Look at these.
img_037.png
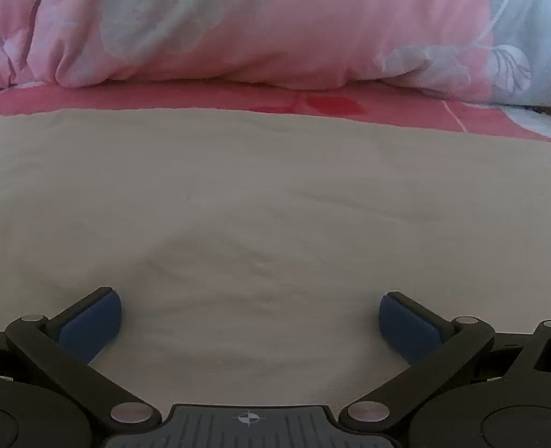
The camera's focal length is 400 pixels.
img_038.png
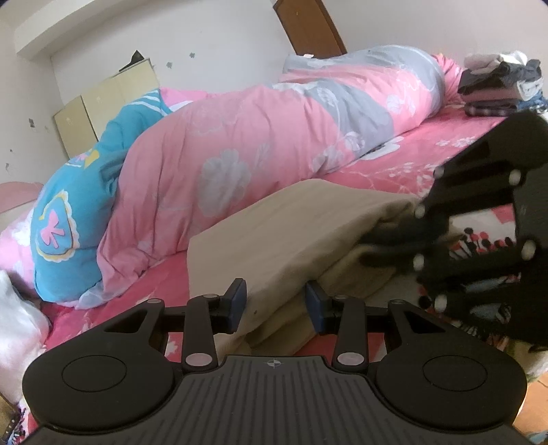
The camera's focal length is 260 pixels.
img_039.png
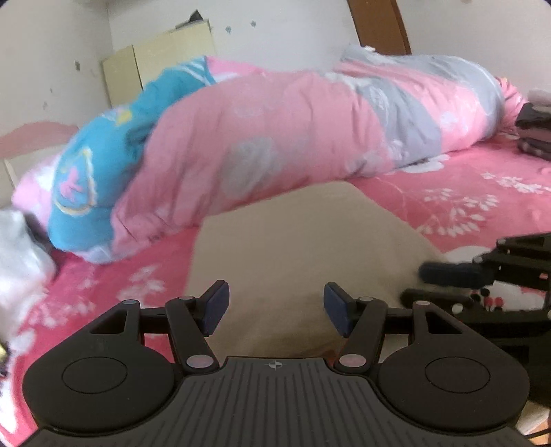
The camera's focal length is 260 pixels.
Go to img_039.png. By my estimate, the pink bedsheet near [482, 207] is 28.2 centimetres from the camera.
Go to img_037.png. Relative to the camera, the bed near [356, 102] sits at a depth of 31.9 centimetres.
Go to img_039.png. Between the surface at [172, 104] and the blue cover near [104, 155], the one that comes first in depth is the blue cover near [104, 155].
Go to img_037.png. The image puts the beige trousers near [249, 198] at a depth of 19.4 centimetres.
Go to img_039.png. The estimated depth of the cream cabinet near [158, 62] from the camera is 199.8 centimetres.
